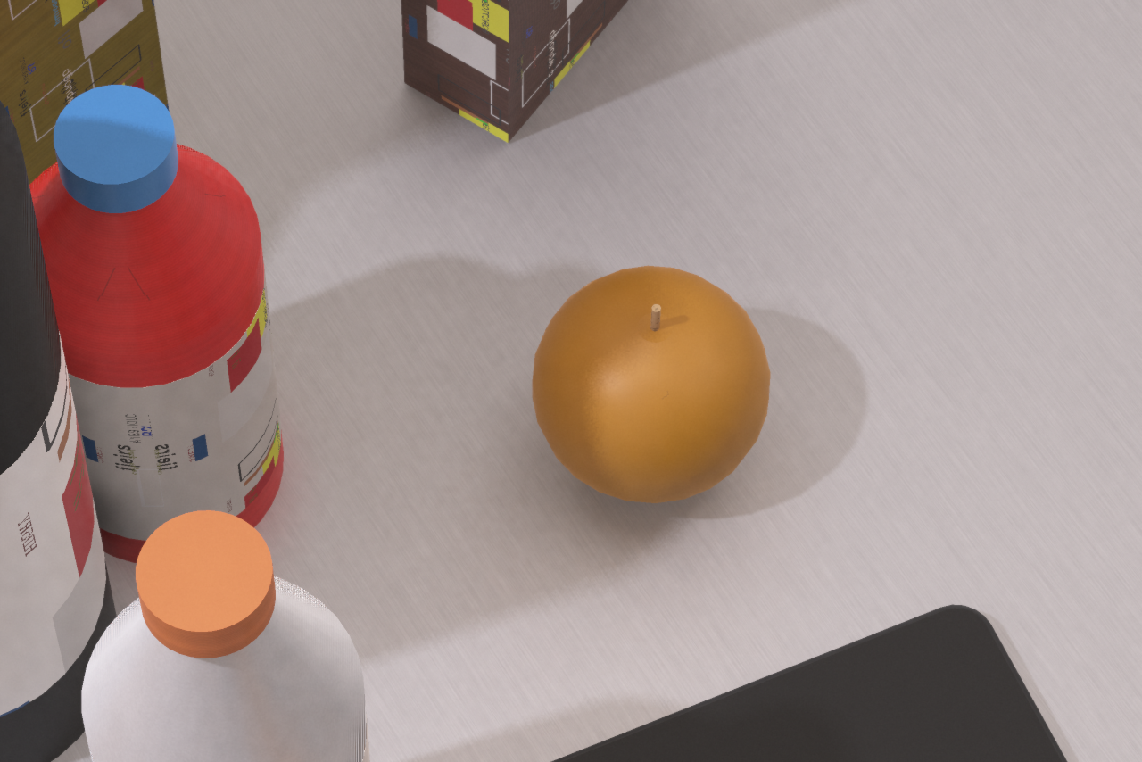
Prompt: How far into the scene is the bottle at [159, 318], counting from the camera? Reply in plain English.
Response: The camera is separated from the bottle at [159, 318] by 92.2 cm.

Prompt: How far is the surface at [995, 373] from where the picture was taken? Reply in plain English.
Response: The distance between the camera and the surface at [995, 373] comes out to 106.2 cm.

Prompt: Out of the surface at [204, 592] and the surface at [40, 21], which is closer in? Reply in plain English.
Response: Of the surface at [204, 592] and the surface at [40, 21], the lower depth value goes to the surface at [204, 592].

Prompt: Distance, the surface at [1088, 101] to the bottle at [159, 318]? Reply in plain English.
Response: A string stretched from the surface at [1088, 101] to the bottle at [159, 318] would measure 33.3 cm.

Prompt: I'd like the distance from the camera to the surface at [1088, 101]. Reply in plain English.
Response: Relative to the camera, the surface at [1088, 101] sits at a depth of 111.2 cm.

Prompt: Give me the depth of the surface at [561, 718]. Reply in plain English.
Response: The photo places the surface at [561, 718] at a depth of 100.3 cm.

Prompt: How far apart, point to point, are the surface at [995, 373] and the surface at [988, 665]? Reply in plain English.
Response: Between the surface at [995, 373] and the surface at [988, 665], the distance is 10.0 cm.

